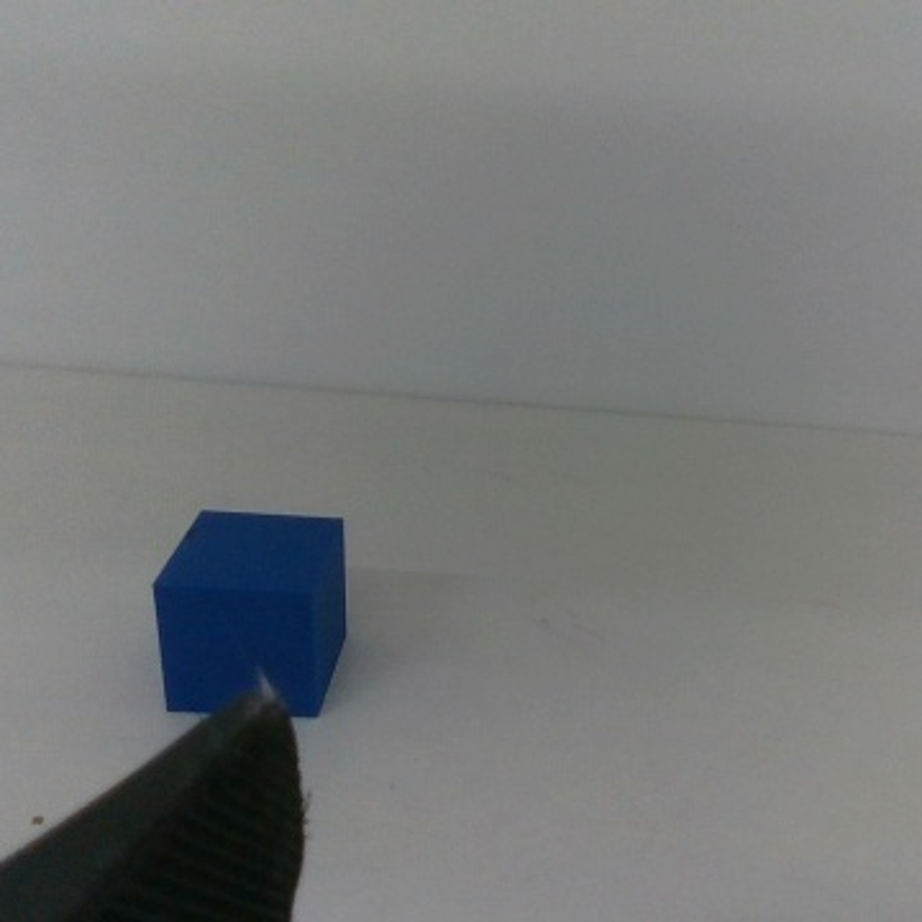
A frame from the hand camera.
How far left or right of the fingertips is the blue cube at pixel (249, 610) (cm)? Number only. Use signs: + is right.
-11.6
